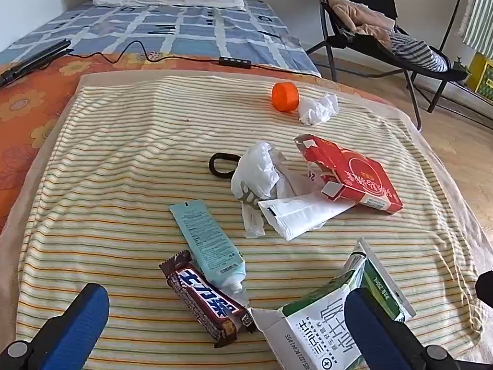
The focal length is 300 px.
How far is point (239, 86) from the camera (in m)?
0.47
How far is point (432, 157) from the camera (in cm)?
47.1
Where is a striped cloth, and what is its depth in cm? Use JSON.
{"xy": [127, 172], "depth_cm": 30.6}
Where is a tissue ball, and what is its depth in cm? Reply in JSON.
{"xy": [316, 109], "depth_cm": 40.5}
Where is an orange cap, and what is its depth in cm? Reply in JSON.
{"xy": [285, 96], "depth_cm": 41.4}
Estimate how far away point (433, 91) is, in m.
1.66
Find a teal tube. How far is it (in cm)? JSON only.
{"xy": [208, 244], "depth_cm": 25.9}
